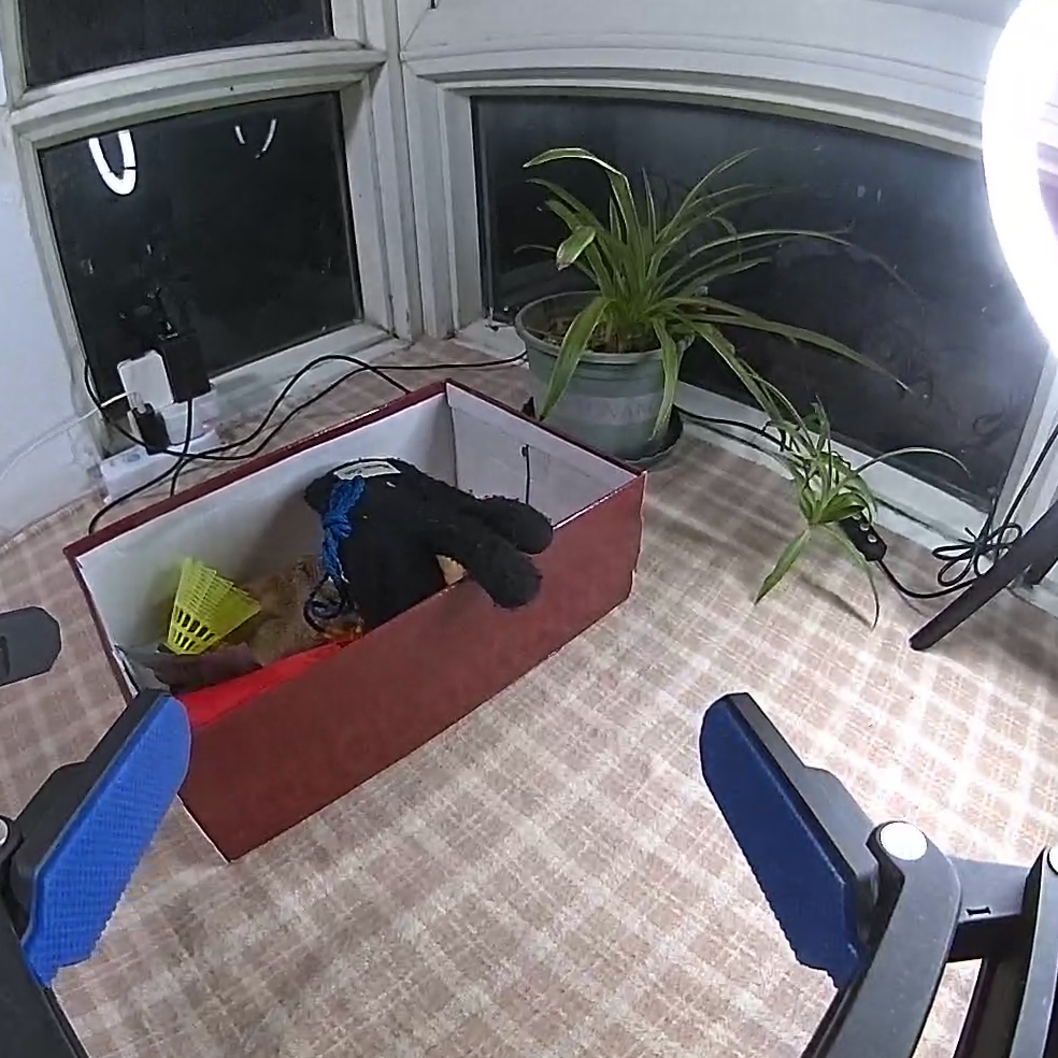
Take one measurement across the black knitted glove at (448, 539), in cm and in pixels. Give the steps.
True span ≈ 11.7 cm
Endpoints: (321, 547), (553, 533)
Apparent span = √((553 - 321)² + (547 - 533)²) = 232 px
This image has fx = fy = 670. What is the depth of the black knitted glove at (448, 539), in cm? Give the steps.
Depth = focal length × true span / apparent span = 670 × 11.7 / 232 = 33.8 cm
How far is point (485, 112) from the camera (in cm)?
65.3
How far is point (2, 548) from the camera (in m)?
0.531
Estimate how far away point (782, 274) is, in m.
0.499
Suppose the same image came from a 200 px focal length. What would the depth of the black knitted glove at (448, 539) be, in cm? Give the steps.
Depth = focal length × true span / apparent span = 200 × 11.7 / 232 = 10.1 cm
